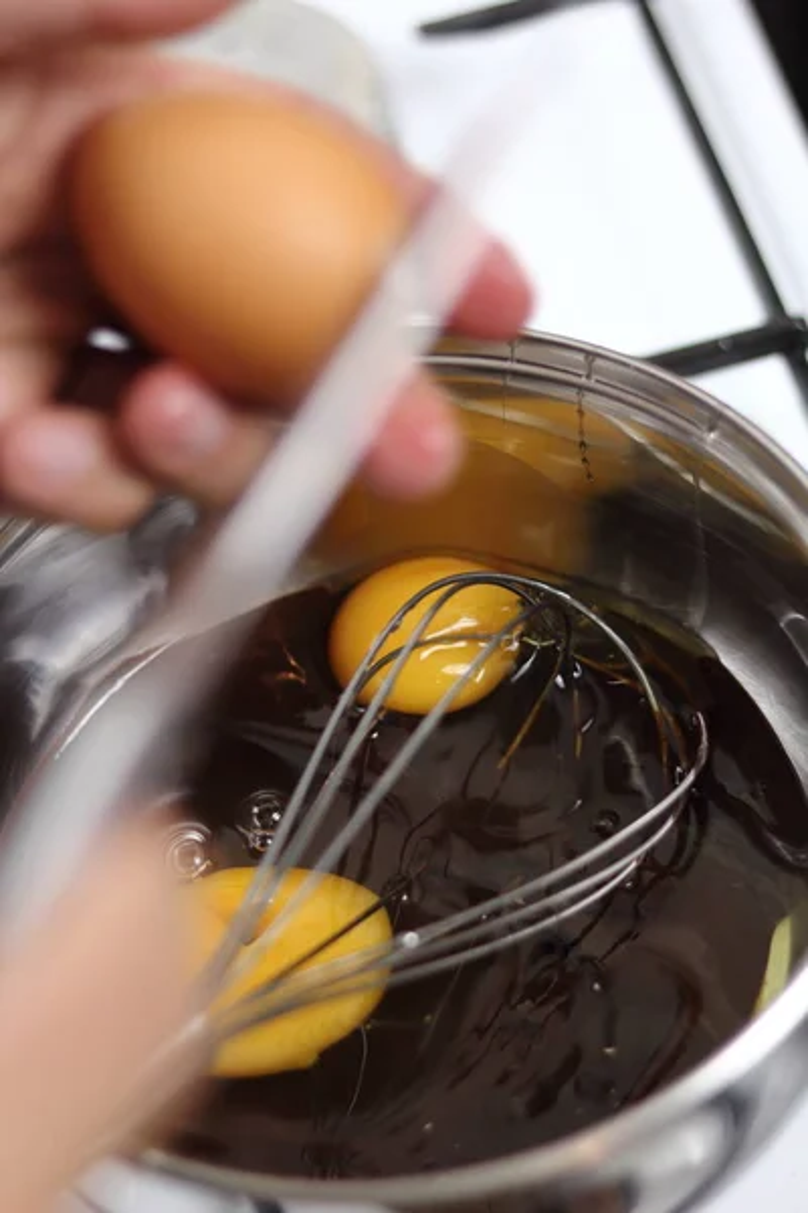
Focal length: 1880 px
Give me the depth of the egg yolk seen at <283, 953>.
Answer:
343 mm
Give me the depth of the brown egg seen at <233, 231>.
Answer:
308 mm
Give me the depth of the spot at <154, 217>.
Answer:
310 mm
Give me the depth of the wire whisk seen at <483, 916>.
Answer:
348 mm
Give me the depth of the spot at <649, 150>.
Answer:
447 mm
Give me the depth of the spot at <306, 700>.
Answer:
379 mm
